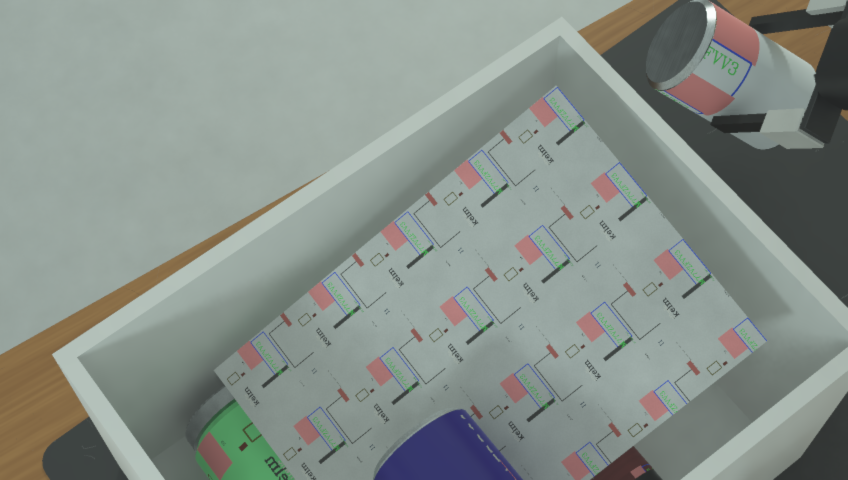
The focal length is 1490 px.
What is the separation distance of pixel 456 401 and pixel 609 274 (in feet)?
0.423

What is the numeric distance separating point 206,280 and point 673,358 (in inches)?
11.71

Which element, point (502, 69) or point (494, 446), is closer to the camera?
point (494, 446)

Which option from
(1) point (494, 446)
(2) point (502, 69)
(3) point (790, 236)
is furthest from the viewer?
(3) point (790, 236)

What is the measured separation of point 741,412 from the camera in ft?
3.640

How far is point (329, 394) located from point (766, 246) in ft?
0.978

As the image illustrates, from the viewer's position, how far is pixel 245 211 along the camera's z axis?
212.2 centimetres

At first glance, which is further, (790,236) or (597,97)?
(790,236)

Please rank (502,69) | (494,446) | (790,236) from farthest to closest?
1. (790,236)
2. (502,69)
3. (494,446)

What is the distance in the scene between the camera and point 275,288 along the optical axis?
100.9 cm

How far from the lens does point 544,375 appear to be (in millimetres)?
957

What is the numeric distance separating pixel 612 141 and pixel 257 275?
26.0cm

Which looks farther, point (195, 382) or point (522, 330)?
point (195, 382)

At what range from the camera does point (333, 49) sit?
224.3 cm

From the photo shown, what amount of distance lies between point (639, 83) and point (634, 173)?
233 millimetres

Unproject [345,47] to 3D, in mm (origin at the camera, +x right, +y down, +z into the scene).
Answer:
(-118, -290, 2245)

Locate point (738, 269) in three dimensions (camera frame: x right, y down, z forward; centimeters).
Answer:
(20.6, 1.9, 97.8)

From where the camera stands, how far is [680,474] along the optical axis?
3.571ft

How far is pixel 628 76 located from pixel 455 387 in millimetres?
390

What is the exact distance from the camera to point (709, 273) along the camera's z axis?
938mm

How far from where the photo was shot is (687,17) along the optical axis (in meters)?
1.086

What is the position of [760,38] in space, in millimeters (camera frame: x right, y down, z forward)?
(245, -146, 1085)

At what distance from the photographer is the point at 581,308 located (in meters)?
0.954
